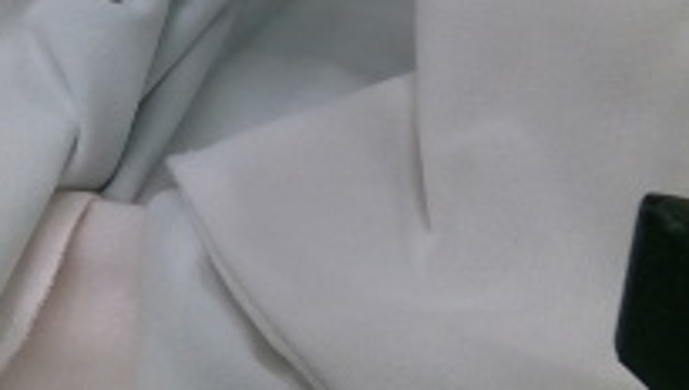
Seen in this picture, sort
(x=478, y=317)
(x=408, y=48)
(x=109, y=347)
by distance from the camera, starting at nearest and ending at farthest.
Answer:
(x=478, y=317) < (x=109, y=347) < (x=408, y=48)

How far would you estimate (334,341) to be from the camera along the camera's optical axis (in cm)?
13.1

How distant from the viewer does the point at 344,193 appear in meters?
0.180

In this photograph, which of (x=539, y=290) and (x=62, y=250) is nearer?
(x=539, y=290)

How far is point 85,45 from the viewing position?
0.191 meters

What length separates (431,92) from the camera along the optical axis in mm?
193

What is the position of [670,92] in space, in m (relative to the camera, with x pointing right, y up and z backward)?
(0.067, 0.022, -0.166)

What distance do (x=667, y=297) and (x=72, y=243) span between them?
0.471ft

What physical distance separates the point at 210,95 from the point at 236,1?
3.3cm

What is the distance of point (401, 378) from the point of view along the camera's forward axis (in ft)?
0.415

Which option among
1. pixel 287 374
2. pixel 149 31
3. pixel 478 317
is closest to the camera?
pixel 287 374

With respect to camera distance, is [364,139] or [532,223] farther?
[364,139]

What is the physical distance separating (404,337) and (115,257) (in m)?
0.086

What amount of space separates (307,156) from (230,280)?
4.7 centimetres

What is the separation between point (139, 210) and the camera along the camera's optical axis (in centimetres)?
19.4

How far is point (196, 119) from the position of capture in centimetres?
24.2

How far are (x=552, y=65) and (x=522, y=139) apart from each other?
0.018 metres

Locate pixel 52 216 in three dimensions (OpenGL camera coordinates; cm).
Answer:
(-7.7, -0.6, -18.4)

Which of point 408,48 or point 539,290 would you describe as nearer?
point 539,290

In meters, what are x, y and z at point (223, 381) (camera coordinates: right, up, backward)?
(-0.022, -0.034, -0.134)

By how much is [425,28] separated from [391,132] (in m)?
0.029

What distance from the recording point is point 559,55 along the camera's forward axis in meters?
0.179

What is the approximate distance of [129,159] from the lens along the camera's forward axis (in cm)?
20.7
